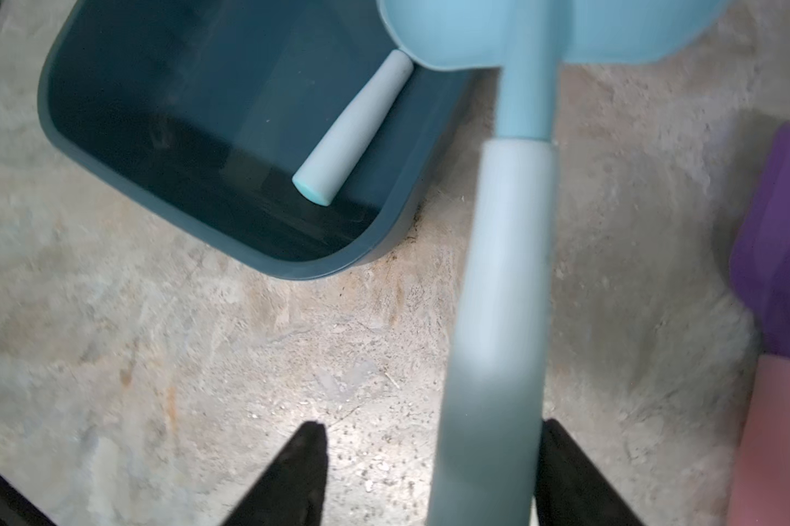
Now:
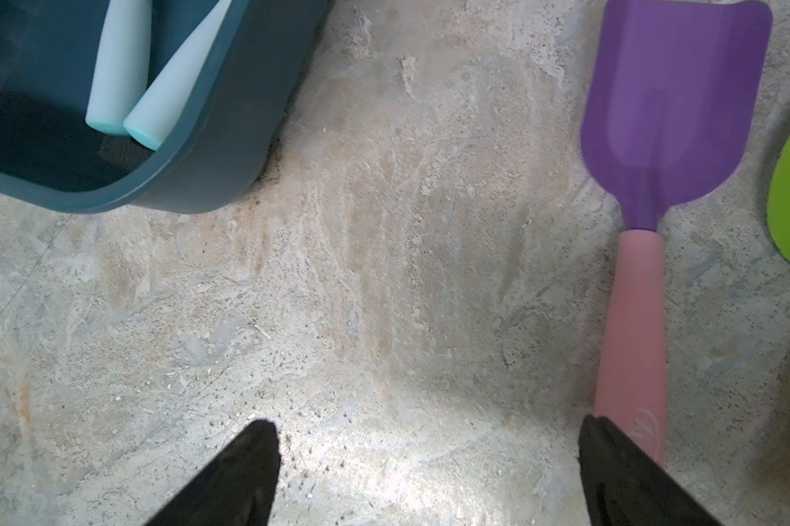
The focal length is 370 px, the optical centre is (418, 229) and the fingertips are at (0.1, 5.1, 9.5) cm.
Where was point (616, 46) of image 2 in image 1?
[776, 171]
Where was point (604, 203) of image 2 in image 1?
[742, 317]
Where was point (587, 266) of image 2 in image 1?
[719, 376]
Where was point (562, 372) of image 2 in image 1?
[686, 476]
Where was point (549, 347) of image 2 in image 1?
[675, 449]
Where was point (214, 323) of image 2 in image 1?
[347, 364]
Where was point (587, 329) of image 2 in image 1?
[715, 439]
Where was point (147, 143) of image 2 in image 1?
[314, 199]
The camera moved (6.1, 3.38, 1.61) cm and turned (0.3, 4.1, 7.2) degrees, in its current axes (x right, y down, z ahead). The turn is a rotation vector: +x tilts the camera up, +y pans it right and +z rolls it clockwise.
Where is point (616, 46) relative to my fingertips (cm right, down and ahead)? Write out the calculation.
In image 1: (776, 171)
Lens distortion: small
Without the rotation = (776, 171) rotated by (-0.3, -4.1, -7.2) degrees = (719, 136)
Shift in x = 719 − 616 = 103 px
Pixels from centre = 719 − 418 = 301 px
Depth = (focal length × move right − pixels from centre × move ahead) ÷ shift = (370 × 6.1 − 301 × 1.61) ÷ 103 = (2257 − 484.61) ÷ 103 = 1772.39 ÷ 103 = 17.2 cm
Right of the camera ≈ 9.2 cm
Down from the camera ≈ -8.0 cm
Offset = (right, down, depth) − fingertips = (9.2, -8.0, 17.2) − (0.1, 5.1, 9.5) = (9.1, -13.1, 7.7) cm
Between the fingers? no
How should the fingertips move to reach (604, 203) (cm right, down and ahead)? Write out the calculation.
In image 1: (742, 317)
Lens distortion: small
Without the rotation = (742, 317) rotated by (-0.3, -4.1, -7.2) degrees = (706, 277)
Shift in x = 706 − 604 = 102 px
Pixels from centre = 706 − 418 = 288 px
Depth = (focal length × move right − pixels from centre × move ahead) ÷ shift = (370 × 6.1 − 288 × 1.61) ÷ 102 = (2257 − 463.68) ÷ 102 = 1793.32 ÷ 102 = 17.6 cm
Right of the camera = (x − centre x) × depth ÷ focal length = (604 − 418) × 17.6 ÷ 370 = 8.8 cm
Down from the camera = (y − centre y) × depth ÷ focal length = (203 − 229) × 17.6 ÷ 370 = -1.2 cm
Offset = (right, down, depth) − fingertips = (8.8, -1.2, 17.6) − (0.1, 5.1, 9.5) = (8.7, -6.3, 8.1) cm
Between the fingers? no
